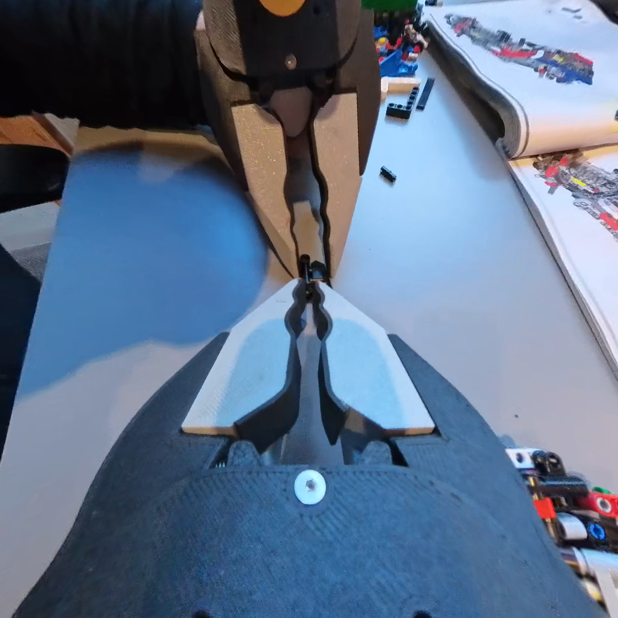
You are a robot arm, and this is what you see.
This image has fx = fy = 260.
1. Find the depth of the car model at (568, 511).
11.2 centimetres.
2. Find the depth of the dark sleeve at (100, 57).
19.9 centimetres.
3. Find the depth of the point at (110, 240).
20.7 centimetres.
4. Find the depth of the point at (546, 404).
14.8 centimetres.
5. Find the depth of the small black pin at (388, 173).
21.9 centimetres.
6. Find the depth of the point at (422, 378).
7.9 centimetres.
